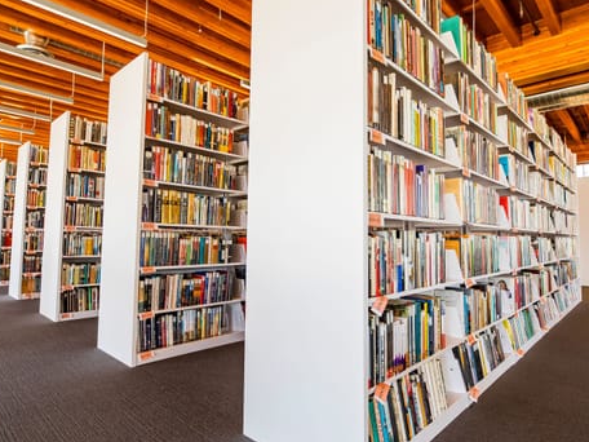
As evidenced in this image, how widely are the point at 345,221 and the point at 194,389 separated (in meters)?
1.79

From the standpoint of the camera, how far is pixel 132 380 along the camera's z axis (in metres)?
2.67

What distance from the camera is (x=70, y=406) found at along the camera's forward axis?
2.22m

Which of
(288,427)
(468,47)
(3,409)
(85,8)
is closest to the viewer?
(288,427)

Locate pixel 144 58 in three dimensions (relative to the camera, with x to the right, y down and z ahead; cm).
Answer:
(-134, -144, 316)

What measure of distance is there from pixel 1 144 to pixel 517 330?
12.0 metres

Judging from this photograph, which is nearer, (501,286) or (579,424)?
(579,424)

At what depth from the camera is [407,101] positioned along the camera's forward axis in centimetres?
201

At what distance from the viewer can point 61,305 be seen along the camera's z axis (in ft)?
14.3

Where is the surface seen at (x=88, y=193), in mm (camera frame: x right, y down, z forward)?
(-2796, -374, 4752)

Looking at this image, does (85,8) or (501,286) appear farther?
(85,8)

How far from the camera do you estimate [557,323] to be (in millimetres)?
4808

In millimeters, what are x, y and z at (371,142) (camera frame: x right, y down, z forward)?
(346, -357, 1699)

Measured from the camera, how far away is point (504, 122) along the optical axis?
3.40 metres

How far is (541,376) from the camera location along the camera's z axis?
9.95 ft

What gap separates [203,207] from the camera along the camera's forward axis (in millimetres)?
3634

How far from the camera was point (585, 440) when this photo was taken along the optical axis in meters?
2.12

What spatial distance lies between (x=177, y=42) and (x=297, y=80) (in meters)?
4.05

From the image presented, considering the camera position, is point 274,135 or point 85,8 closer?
point 274,135

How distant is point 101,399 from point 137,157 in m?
1.92

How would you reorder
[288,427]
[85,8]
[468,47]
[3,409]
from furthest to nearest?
[85,8]
[468,47]
[3,409]
[288,427]

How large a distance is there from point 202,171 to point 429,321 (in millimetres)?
2507

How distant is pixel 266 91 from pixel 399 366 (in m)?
1.63
